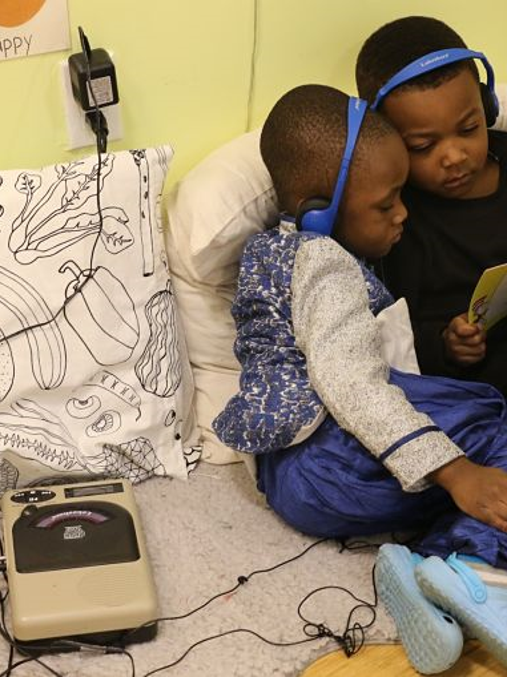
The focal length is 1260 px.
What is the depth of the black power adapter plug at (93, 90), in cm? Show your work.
Edge pixels: (83, 29), (100, 154)
Actual span ≈ 16.2 cm
Span in the image = √((100 - 83)² + (154 - 29)²) = 126 px
Depth = focal length · actual span / span in the image = 1260 · 16.2 / 126 = 162.0 cm
